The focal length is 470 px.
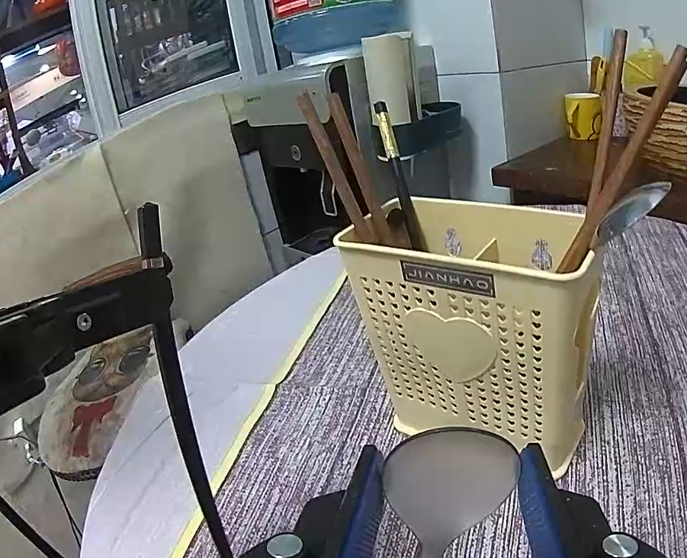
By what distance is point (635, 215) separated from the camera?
181mm

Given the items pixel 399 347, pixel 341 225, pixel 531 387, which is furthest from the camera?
pixel 341 225

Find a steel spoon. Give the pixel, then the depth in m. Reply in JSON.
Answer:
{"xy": [450, 479], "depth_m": 0.107}

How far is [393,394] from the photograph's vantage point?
31.7cm

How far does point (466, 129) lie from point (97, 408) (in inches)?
34.31

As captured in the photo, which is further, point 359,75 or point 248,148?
point 248,148

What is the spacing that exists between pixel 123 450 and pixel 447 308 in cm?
34.0

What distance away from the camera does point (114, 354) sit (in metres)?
0.790

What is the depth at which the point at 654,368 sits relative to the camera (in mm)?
308

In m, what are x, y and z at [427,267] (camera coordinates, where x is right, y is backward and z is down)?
(0.042, -0.232, -0.006)

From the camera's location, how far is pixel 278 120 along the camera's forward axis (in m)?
0.927

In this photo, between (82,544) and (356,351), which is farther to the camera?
(356,351)

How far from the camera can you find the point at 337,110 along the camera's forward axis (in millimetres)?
280

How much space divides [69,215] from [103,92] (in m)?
0.259

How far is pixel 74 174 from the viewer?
2.748 feet

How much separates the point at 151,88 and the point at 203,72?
0.134m

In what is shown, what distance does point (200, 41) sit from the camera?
3.281ft

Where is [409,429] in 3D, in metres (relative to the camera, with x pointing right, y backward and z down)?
(0.046, -0.326, 0.109)
